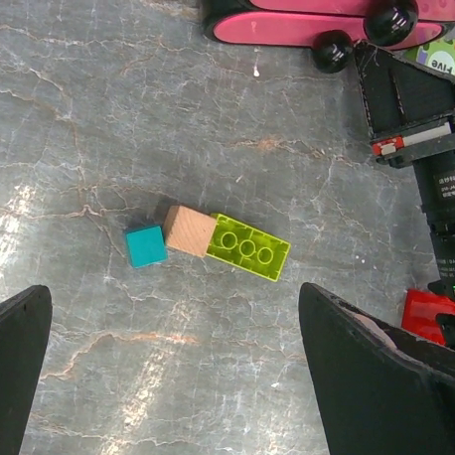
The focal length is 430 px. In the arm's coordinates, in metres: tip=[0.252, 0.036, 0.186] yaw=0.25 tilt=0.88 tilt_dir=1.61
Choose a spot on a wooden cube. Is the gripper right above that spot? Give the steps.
Wooden cube: pixel (188, 226)
Going straight down, the gripper lands at: (118, 258)
Error right in the image ≈ 0.046 m
Error up in the image ≈ 0.023 m
Image right, in the arm's axes = (cos(yaw), sin(yaw)) = (cos(0.25), sin(0.25)) = (0.969, 0.247)
Image up, in the arm's axes = (-sin(yaw), cos(yaw)) = (-0.247, 0.969)
Move = error right × image right + error up × image up = 0.046 × (0.969, 0.247) + 0.023 × (-0.247, 0.969) = (0.039, 0.034) m
New position = tip + move = (0.252, 0.036) + (0.039, 0.034) = (0.291, 0.070) m
Distance to move = √(0.039² + 0.034²) = 0.052 m
Lined up (within 0.02 m)? 0.052 ≥ 0.02, so no
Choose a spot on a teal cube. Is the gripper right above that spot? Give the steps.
Teal cube: pixel (144, 238)
Going straight down, the gripper lands at: (118, 258)
Error right in the image ≈ 0.016 m
Error up in the image ≈ 0.014 m
Image right, in the arm's axes = (cos(yaw), sin(yaw)) = (cos(0.25), sin(0.25)) = (0.969, 0.247)
Image up, in the arm's axes = (-sin(yaw), cos(yaw)) = (-0.247, 0.969)
Move = error right × image right + error up × image up = 0.016 × (0.969, 0.247) + 0.014 × (-0.247, 0.969) = (0.012, 0.018) m
New position = tip + move = (0.252, 0.036) + (0.012, 0.018) = (0.264, 0.054) m
Distance to move = √(0.012² + 0.018²) = 0.022 m
Lined up (within 0.02 m)? 0.022 ≥ 0.02, so no
